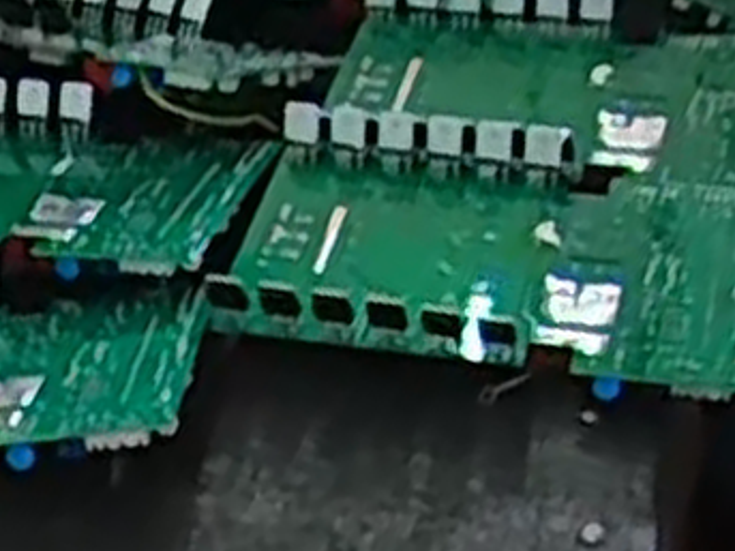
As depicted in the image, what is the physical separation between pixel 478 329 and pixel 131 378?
13.9 cm

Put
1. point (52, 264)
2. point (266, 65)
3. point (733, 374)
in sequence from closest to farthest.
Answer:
point (733, 374) → point (52, 264) → point (266, 65)

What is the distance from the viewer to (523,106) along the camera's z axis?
33.10 inches

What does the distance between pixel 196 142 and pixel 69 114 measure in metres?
0.075

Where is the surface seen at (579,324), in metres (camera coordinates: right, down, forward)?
(0.087, 0.020, 0.678)

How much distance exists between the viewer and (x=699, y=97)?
78.3 cm

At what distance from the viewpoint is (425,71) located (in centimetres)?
85.3

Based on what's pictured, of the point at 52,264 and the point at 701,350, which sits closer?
the point at 701,350

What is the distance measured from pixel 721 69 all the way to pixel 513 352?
21.0cm

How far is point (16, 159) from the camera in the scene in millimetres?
831

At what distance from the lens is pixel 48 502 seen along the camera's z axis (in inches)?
26.32

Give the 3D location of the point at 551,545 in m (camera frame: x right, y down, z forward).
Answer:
(0.070, 0.102, 0.627)

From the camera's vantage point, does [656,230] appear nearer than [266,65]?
Yes

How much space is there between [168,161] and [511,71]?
0.606 ft

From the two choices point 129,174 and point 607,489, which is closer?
point 607,489

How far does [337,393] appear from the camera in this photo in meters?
0.690

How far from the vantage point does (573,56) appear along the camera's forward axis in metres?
0.828

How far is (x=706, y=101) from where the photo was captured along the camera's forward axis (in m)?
0.780

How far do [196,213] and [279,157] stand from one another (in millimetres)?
55

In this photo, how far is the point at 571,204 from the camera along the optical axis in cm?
73.6

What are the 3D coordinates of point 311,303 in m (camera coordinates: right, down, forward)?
(-0.023, 0.011, 0.679)

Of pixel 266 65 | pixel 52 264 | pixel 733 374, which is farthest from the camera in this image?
pixel 266 65

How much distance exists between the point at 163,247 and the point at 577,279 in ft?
0.579
